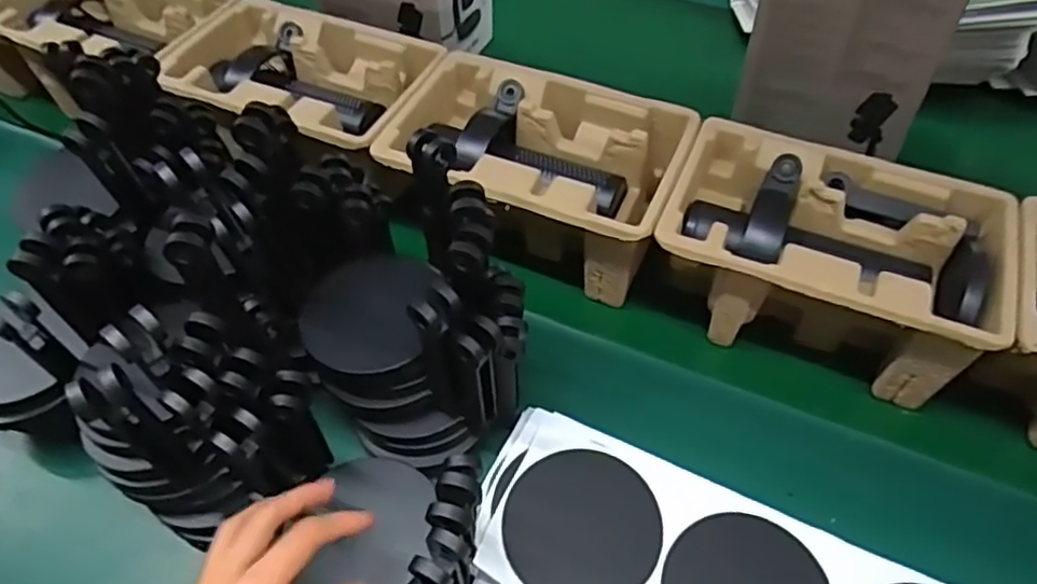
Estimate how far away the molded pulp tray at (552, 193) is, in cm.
58.6
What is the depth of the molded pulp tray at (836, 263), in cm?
52.4
